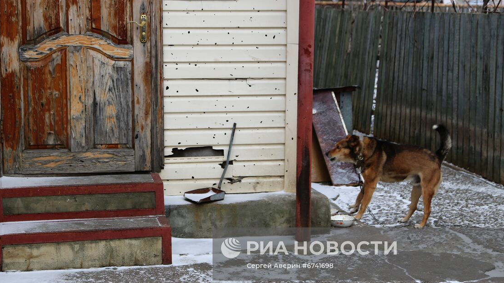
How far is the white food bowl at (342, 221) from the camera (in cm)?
596.9
